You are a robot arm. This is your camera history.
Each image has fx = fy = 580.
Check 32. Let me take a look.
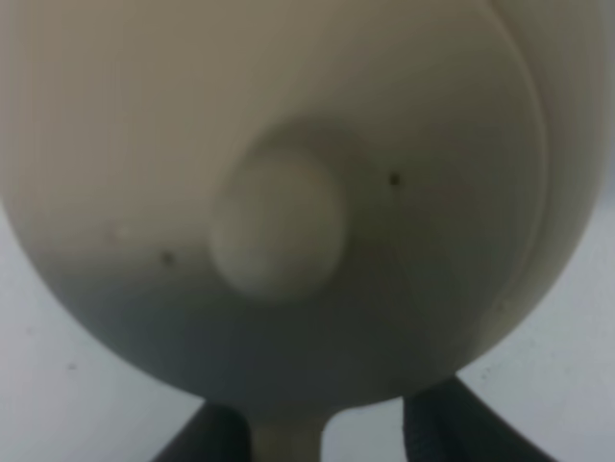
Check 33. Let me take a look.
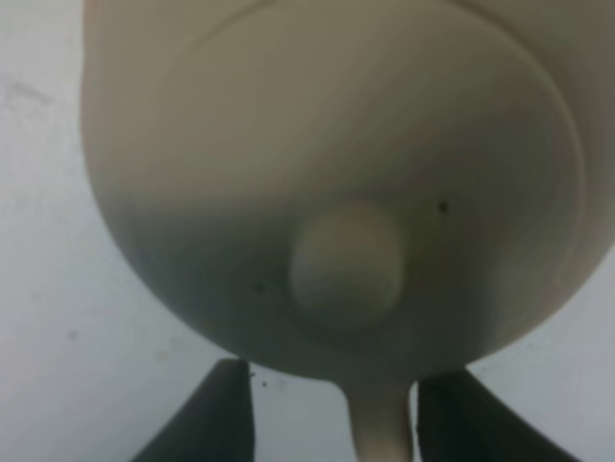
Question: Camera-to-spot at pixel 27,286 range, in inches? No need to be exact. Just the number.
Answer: 7

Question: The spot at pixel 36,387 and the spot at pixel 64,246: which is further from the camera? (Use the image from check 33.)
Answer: spot at pixel 36,387

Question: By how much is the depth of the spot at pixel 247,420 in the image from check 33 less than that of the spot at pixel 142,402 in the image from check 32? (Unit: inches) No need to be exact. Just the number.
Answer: 3

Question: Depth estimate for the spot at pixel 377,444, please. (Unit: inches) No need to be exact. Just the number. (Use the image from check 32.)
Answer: 8

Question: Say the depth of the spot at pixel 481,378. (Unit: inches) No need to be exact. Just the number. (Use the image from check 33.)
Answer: 7

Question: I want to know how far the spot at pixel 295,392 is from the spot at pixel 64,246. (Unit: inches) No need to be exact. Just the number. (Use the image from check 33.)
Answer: 3

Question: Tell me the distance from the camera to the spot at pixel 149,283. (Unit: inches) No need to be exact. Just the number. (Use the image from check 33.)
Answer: 7

